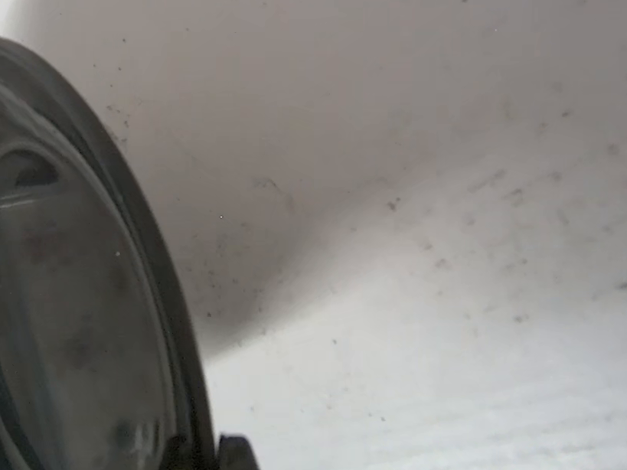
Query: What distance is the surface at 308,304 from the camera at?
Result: 154 millimeters
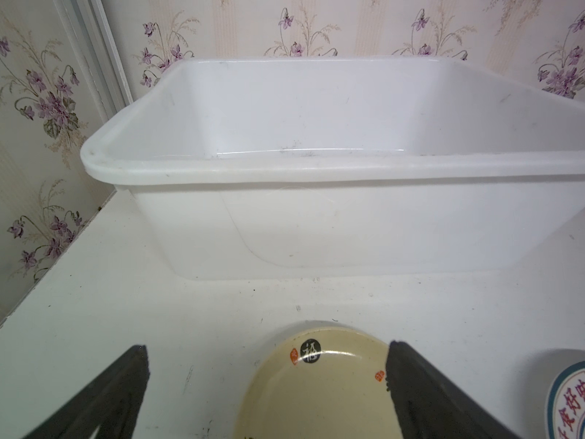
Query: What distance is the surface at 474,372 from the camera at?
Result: 214 millimeters
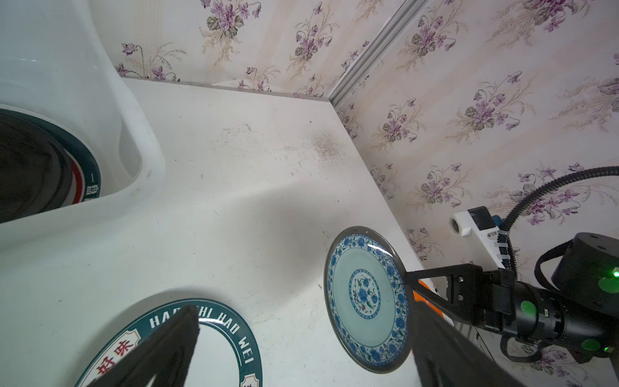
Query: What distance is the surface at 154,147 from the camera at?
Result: 185 millimeters
